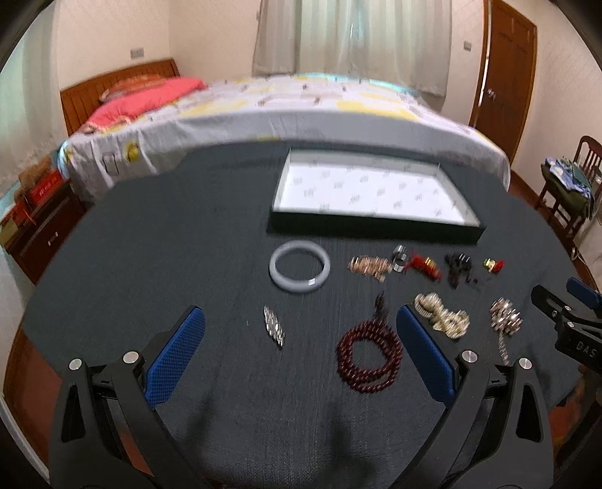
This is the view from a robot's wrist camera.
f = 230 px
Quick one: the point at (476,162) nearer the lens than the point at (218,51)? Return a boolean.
true
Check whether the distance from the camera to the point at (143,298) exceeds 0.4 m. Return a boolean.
false
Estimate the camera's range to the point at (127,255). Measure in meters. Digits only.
0.274
